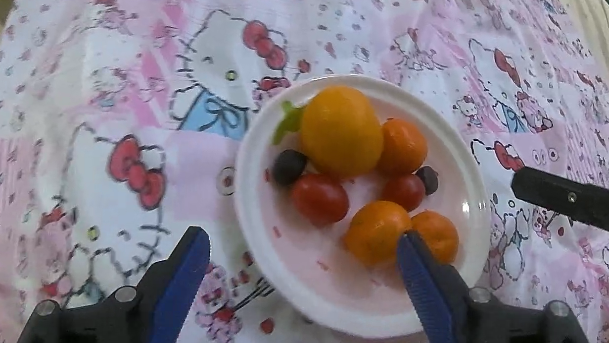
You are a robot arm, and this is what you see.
The distance from the camera to the plate is 19 centimetres.
A grasp on the orange at (x=339, y=127) requires a jaw opening of about 5 centimetres.
The straight-line distance between the orange at (x=339, y=127) and the plate at (x=306, y=263) is 9 centimetres.
The distance from the camera to the orange at (x=339, y=127) comes out to 18 centimetres.
